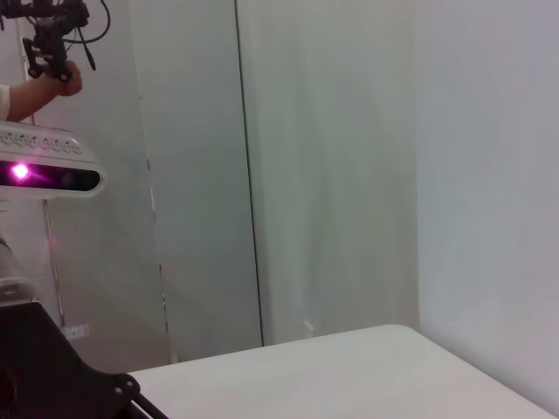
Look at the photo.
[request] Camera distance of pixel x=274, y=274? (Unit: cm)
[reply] Depth: 166.8 centimeters.
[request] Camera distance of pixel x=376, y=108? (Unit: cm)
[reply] Depth: 90.6 centimeters.
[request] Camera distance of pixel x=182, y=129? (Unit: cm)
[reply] Depth: 176.7 centimeters.
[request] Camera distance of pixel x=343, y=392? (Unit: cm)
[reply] Depth: 62.9 centimeters.
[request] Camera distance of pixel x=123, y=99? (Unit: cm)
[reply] Depth: 172.4 centimeters.
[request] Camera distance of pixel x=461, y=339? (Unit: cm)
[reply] Depth: 69.9 centimeters.
